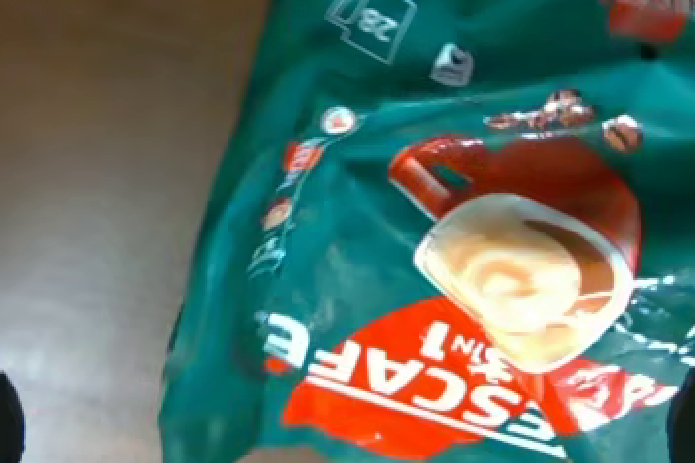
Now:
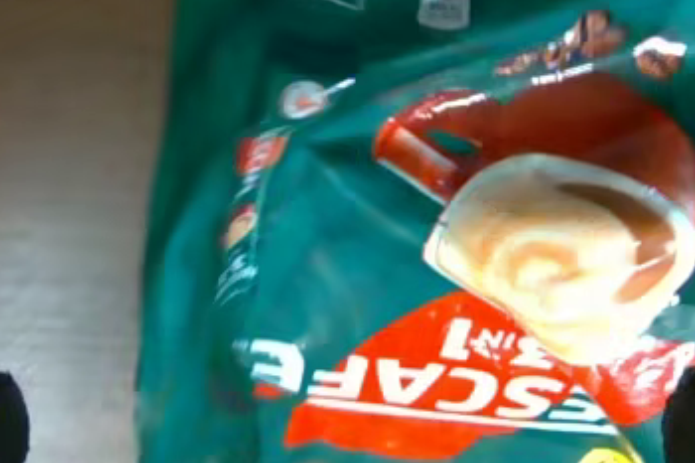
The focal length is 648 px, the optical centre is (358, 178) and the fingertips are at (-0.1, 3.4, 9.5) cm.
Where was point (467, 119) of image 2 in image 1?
[463, 158]
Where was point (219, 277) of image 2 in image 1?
[254, 251]
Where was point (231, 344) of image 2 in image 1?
[253, 315]
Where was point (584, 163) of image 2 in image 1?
[549, 207]
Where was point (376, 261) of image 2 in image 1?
[378, 261]
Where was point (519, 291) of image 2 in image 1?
[485, 299]
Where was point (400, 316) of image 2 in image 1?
[391, 311]
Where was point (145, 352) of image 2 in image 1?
[187, 306]
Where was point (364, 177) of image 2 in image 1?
[378, 191]
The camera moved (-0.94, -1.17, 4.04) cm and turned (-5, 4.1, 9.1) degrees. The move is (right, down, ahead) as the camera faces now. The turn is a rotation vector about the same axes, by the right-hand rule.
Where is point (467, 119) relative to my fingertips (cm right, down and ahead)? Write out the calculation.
Match in image 1: (463, 158)
Lens distortion: small
With the camera's turn undone = (463, 158) rotated by (5, -4.1, -9.1) degrees = (408, 89)
Disparity in x = 408 - 467 = -59 px
Pixels from centre = 408 - 358 = 50 px
Depth = (focal length * move right - pixels from centre * move ahead) / disparity = (648 * (-0.94) - 50 * 4.04) / (-59) = (-609.12 - 202) / (-59) = -811.12 / (-59) = 13.7 cm
Right of the camera = (x - centre x) * depth / focal length = (467 - 358) * 13.7 / 648 = 2.3 cm
Down from the camera = (y - centre y) * depth / focal length = (119 - 178) * 13.7 / 648 = -1.2 cm
Offset = (right, down, depth) - fingertips = (2.3, -1.2, 13.7) - (-0.1, 3.4, 9.5) = (2.4, -4.6, 4.2) cm
Between the fingers? no
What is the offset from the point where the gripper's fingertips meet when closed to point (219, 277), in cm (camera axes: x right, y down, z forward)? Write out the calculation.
Match in image 1: (254, 251)
Lens distortion: small
With the camera's turn undone = (254, 251) rotated by (5, -4.1, -9.1) degrees = (215, 214)
Disparity in y = 214 - 277 = -63 px
Pixels from centre = 214 - 178 = 36 px
Depth = (focal length * move down - pixels from centre * move ahead) / disparity = (648 * (-1.17) - 36 * 4.04) / (-63) = (-758.16 - 145.44) / (-63) = -903.6 / (-63) = 14.3 cm
Right of the camera = (x - centre x) * depth / focal length = (219 - 358) * 14.3 / 648 = -3.1 cm
Down from the camera = (y - centre y) * depth / focal length = (277 - 178) * 14.3 / 648 = 2.2 cm
Offset = (right, down, depth) - fingertips = (-3.1, 2.2, 14.3) - (-0.1, 3.4, 9.5) = (-3.0, -1.2, 4.8) cm
Between the fingers? no
